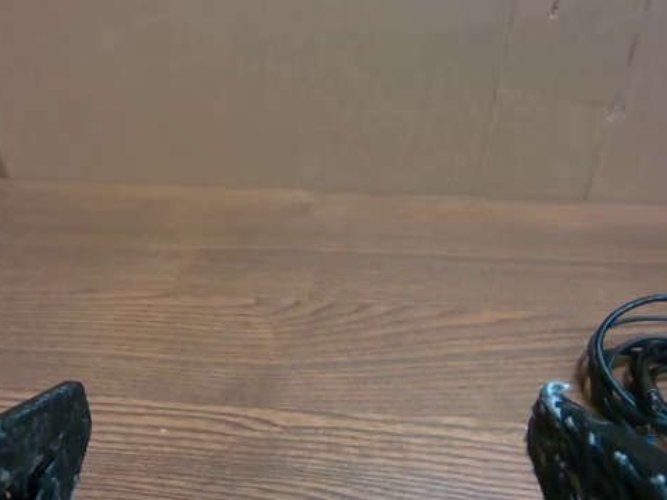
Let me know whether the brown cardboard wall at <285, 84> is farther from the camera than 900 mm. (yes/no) No.
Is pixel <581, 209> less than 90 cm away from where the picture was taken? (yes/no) Yes.
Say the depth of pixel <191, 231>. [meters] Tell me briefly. Looking through the camera, pixel <191, 231> is about 0.509 m away.
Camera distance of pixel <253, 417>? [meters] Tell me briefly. Pixel <253, 417> appears at a camera distance of 0.292 m.
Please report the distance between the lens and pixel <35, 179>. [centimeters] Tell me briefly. The range from the camera to pixel <35, 179> is 63.0 cm.
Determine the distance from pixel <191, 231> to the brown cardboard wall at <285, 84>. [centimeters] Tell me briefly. Measured point to point, pixel <191, 231> and the brown cardboard wall at <285, 84> are 21.8 cm apart.
